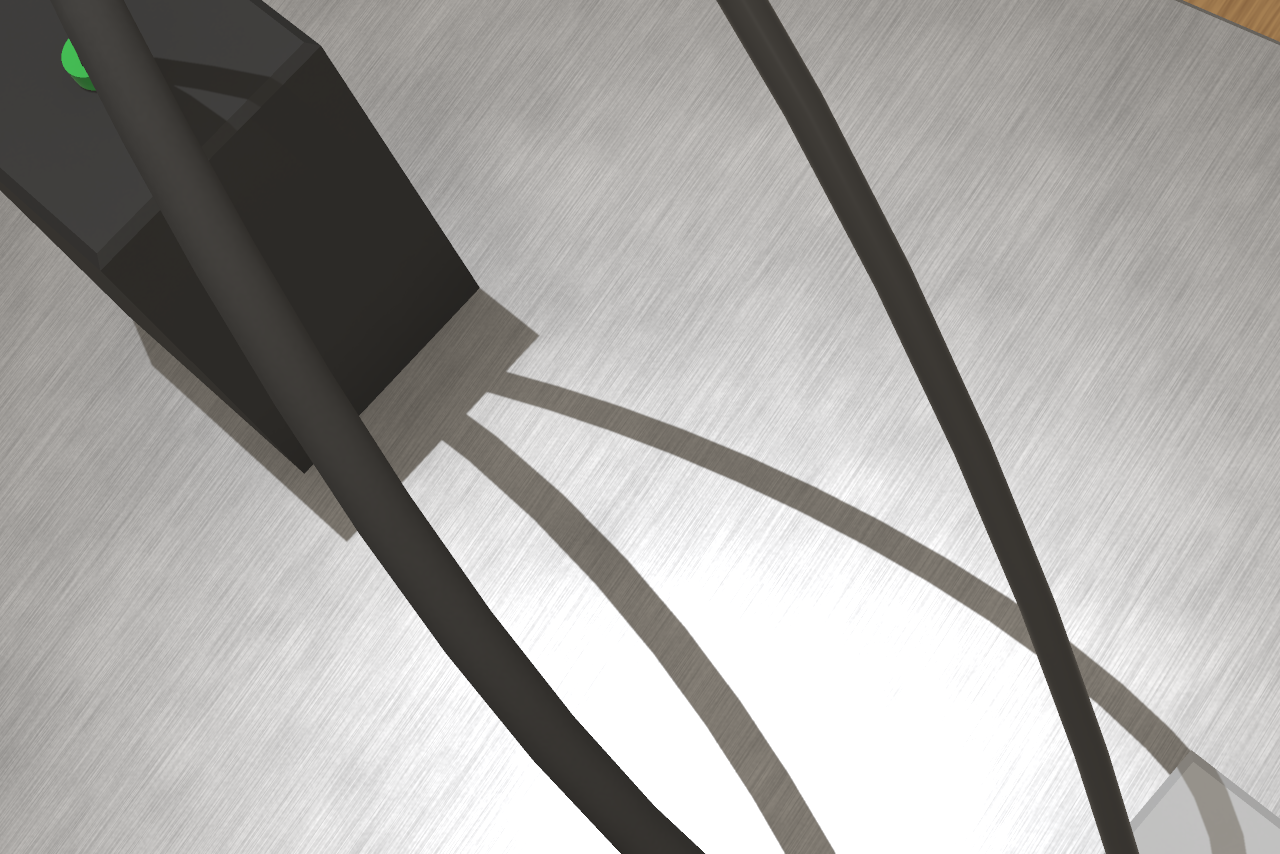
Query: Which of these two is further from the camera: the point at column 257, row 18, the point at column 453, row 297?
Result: point at column 453, row 297
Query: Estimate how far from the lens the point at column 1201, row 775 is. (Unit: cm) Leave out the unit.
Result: 41.2
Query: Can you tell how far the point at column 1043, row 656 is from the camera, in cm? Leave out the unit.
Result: 32.0
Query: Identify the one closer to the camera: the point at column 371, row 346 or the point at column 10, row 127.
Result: point at column 10, row 127
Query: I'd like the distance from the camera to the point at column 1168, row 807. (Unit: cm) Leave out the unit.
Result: 41.1
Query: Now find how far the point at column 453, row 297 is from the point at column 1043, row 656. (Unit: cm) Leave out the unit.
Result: 23.8
